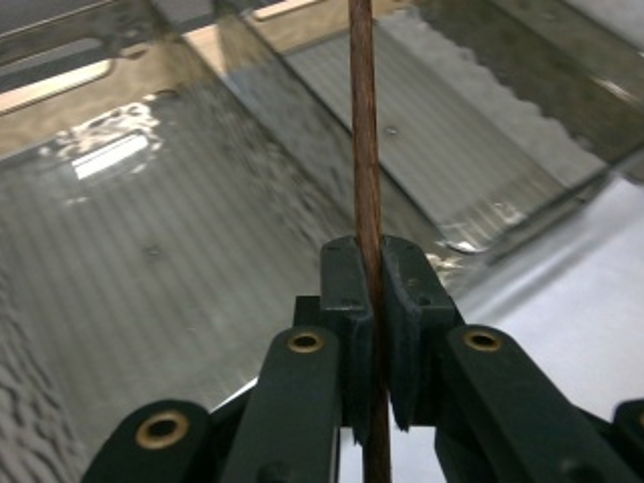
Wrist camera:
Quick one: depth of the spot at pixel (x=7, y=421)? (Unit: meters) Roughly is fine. Approximately 0.16 meters
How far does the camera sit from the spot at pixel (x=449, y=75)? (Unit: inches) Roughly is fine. Approximately 14 inches
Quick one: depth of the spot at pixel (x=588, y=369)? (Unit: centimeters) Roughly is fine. Approximately 23 centimeters
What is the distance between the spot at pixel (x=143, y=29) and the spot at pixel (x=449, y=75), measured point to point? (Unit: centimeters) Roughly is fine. Approximately 23 centimeters
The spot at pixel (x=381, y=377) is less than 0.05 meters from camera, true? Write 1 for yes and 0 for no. 0
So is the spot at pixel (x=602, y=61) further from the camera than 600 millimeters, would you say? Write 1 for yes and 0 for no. 0
